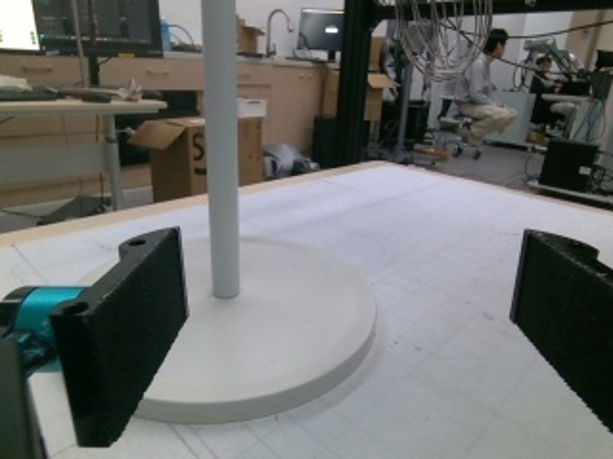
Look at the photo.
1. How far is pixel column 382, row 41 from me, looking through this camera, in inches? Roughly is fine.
Roughly 118 in.
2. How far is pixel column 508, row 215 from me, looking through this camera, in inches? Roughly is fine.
Roughly 23 in.
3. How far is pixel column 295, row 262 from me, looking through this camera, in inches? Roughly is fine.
Roughly 14 in.
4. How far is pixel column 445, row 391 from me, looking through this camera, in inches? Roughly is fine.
Roughly 9 in.
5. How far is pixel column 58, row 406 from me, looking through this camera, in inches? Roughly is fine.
Roughly 8 in.
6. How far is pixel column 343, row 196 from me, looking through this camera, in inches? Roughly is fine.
Roughly 24 in.
